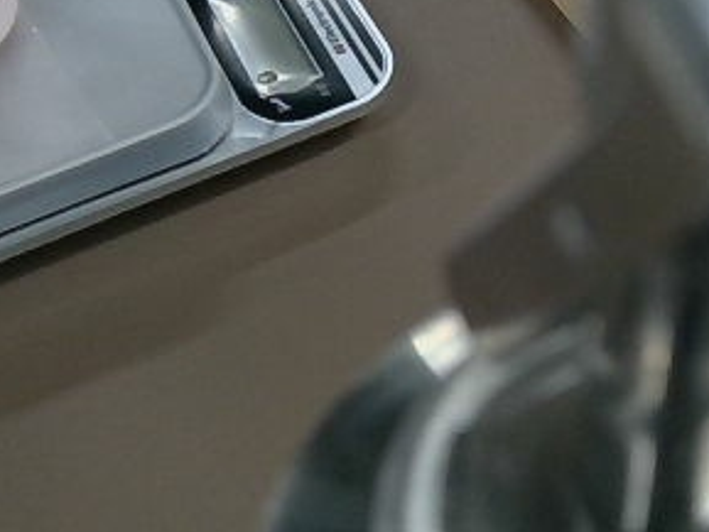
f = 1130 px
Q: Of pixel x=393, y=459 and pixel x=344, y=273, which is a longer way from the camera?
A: Pixel x=344, y=273.
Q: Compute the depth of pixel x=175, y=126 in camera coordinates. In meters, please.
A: About 0.337 metres.
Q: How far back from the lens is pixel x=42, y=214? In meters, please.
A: About 0.341 metres.
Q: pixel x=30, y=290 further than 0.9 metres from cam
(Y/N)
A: N.
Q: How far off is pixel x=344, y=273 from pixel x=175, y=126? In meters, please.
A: About 0.065 metres.
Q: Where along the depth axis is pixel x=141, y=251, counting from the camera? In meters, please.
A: About 0.360 metres.
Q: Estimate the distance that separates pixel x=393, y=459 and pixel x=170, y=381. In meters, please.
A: About 0.193 metres.
